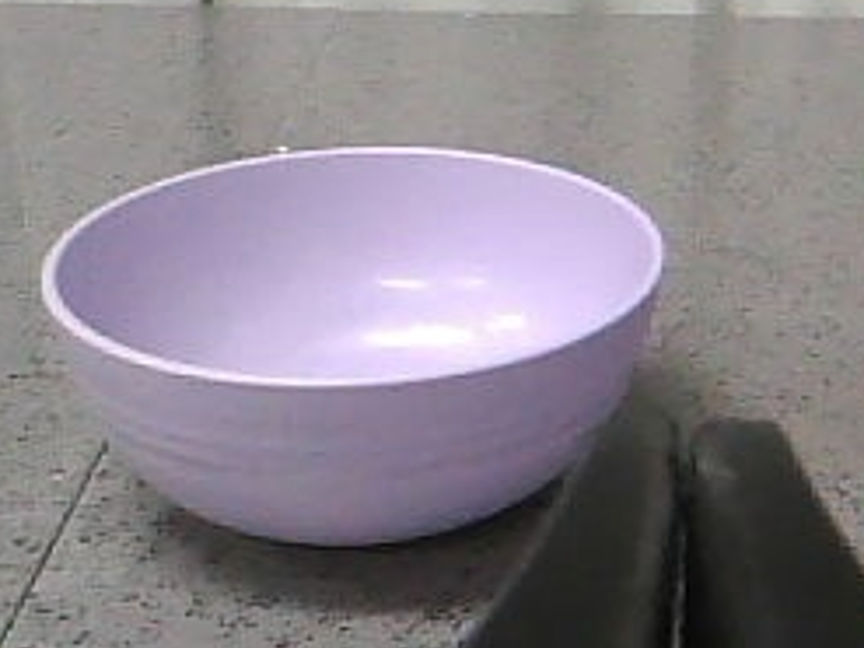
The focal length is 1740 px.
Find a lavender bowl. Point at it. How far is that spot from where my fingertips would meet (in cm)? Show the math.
Where the fingertips would meet: at (691, 551), depth ≈ 12.0 cm
Lavender bowl: at (334, 345), depth ≈ 43.6 cm
Ahead = object depth − fingertip depth = 43.6 − 12.0 = 31.6 cm
Right of the fingertips ≈ -8.9 cm
Down from the fingertips ≈ 2.7 cm
Straight-line distance = √(ahead² + right² + down²) = √(31.6² + (-8.9)² + 2.7²) = 32.9 cm
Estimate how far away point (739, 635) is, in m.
0.089
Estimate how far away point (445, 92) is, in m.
0.706
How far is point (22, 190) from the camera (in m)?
0.586
